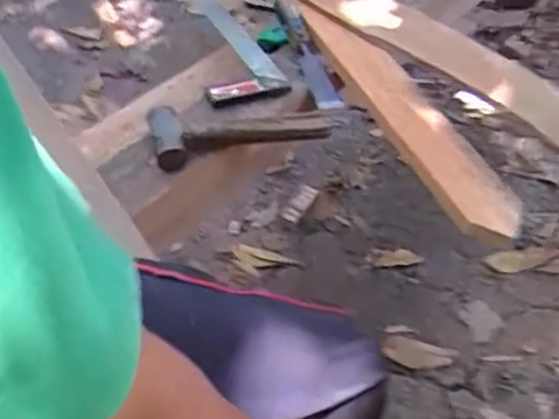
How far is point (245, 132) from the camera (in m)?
0.85
